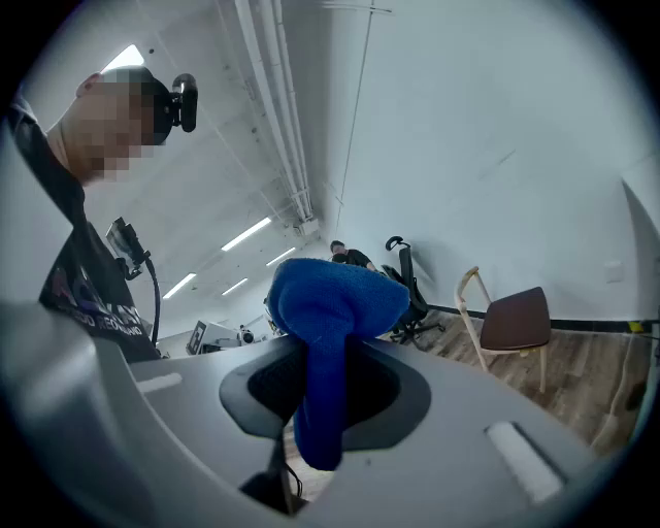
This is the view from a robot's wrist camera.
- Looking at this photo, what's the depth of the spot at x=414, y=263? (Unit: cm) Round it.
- 176 centimetres.
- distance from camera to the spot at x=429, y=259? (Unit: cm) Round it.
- 145 centimetres.
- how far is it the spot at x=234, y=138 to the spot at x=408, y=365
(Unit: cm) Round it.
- 322 centimetres.
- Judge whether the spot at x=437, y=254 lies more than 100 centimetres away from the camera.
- Yes.
